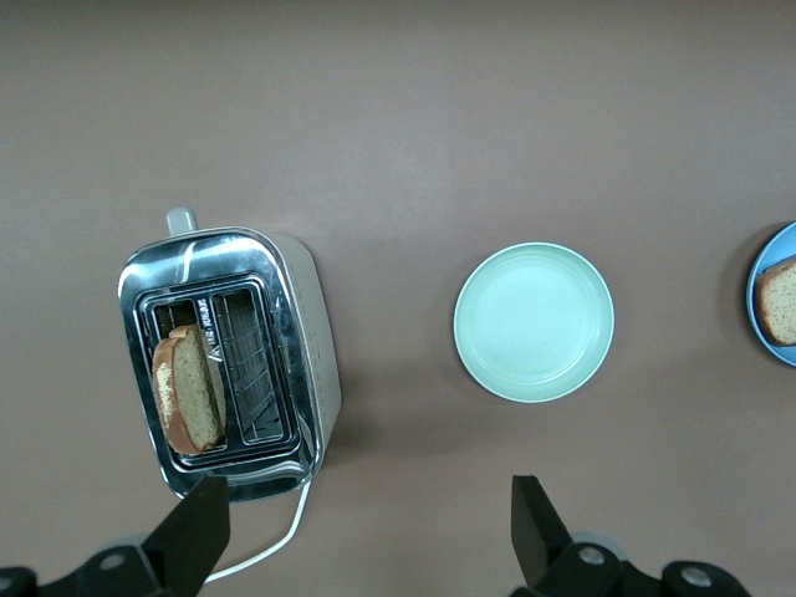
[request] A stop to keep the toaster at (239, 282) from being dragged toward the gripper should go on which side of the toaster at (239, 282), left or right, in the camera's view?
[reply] right
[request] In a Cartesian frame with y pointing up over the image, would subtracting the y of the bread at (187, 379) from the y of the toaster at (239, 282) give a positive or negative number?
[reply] positive
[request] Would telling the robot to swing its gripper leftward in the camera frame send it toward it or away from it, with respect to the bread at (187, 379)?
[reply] toward it
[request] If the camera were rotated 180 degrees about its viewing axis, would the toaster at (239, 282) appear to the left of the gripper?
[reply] no
